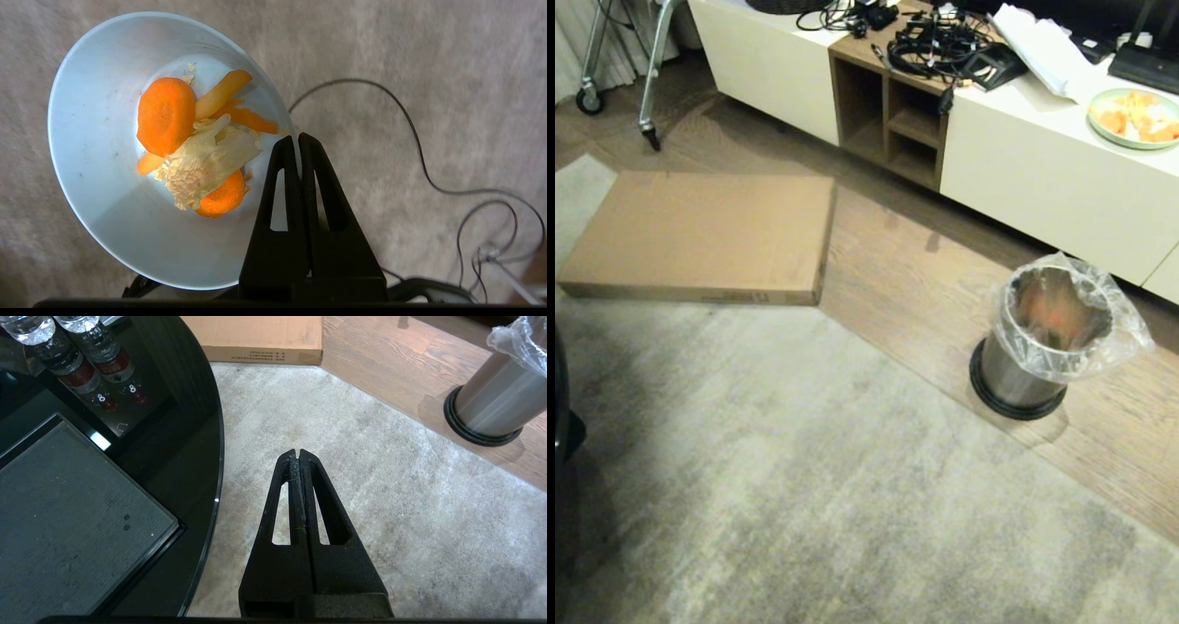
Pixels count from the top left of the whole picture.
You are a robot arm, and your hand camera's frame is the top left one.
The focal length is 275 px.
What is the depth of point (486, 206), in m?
0.859
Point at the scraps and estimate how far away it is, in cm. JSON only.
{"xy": [192, 141], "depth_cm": 13.8}
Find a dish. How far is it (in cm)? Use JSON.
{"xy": [98, 141], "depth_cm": 14.2}
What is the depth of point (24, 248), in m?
0.729
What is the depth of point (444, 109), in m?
0.698
